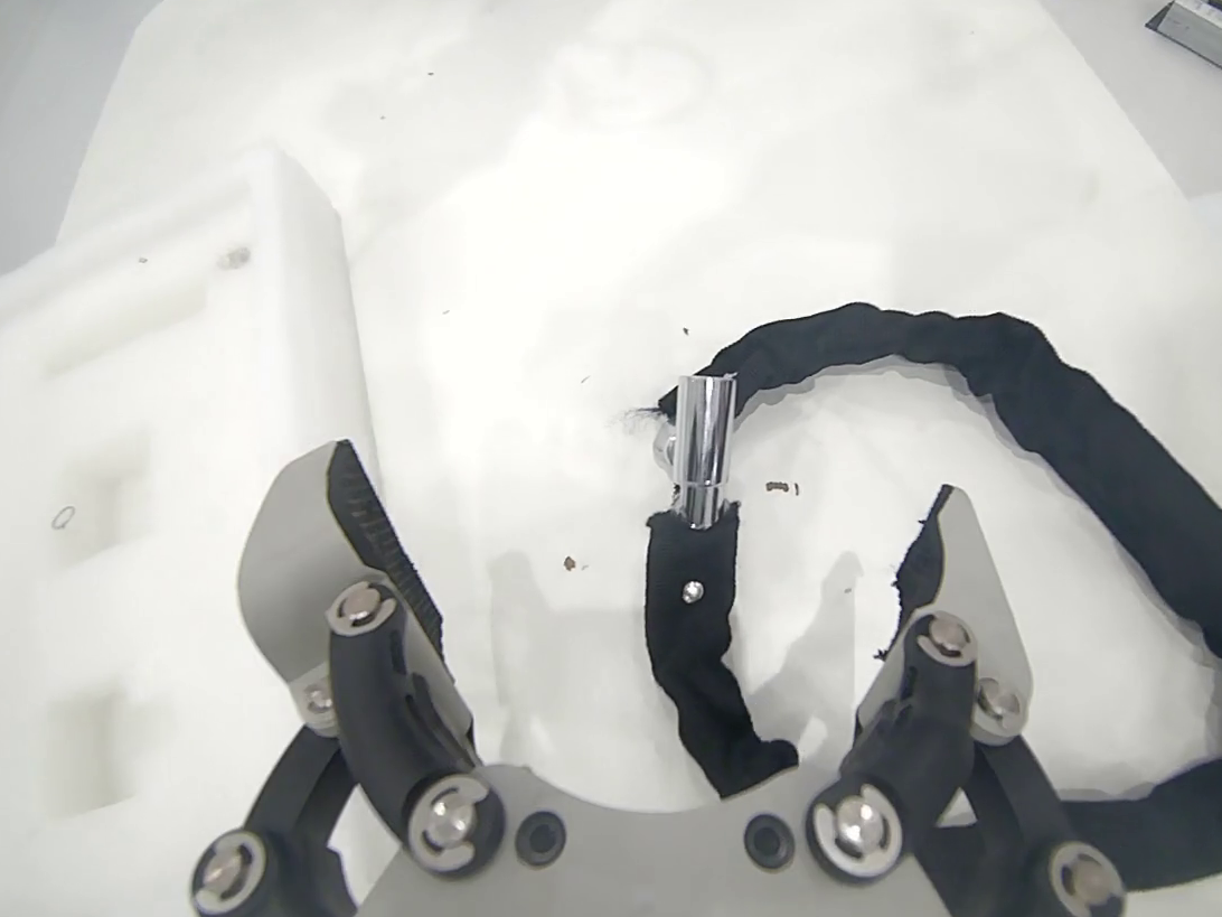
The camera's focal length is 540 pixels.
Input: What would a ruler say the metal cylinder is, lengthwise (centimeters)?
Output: 4.8
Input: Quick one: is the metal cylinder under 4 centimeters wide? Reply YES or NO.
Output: YES
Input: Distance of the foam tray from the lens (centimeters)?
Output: 22.6
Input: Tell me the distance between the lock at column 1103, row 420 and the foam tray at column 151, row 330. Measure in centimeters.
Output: 37.8
